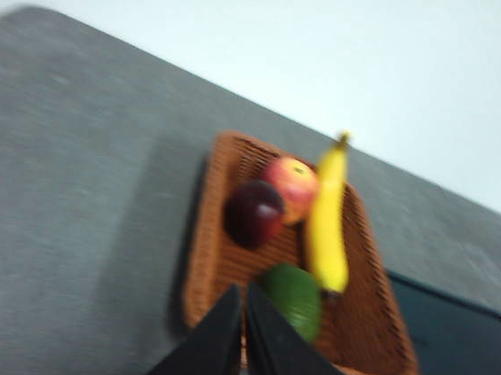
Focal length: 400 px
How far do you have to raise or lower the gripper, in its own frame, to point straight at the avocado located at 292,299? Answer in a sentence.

For the arm to point straight at the avocado located at 292,299, its up/down shift in the gripper frame is 0.113 meters down.

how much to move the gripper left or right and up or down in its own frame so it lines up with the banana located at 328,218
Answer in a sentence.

The in-plane displacement from the gripper axis to the banana located at 328,218 amounts to 0.093 meters right and 0.106 meters down.

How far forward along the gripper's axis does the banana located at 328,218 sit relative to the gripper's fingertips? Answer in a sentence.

For the fingertips to be even with the banana located at 328,218, the arm must advance 0.307 meters.

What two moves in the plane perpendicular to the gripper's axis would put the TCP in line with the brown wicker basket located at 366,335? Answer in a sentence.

To line the gripper up with the brown wicker basket located at 366,335 in its own frame, it should move 0.109 meters right and 0.172 meters down.

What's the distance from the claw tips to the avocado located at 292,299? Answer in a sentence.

The distance from the fingertips to the avocado located at 292,299 is 0.203 meters.

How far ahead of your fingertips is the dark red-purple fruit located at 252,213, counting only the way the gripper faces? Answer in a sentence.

Moving straight along its axis, the tool tip reaches the level of the dark red-purple fruit located at 252,213 after 0.251 meters.

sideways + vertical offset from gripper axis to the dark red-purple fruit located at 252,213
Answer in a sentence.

Aligning the claw with the dark red-purple fruit located at 252,213 in the gripper's frame takes 0.007 meters right and 0.076 meters down.

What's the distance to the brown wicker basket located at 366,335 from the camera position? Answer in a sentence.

Seen from the camera, the brown wicker basket located at 366,335 lies at a depth of 0.365 meters.

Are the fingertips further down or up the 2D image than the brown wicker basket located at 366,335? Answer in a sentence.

In the 2D image, the fingertips appear further up.

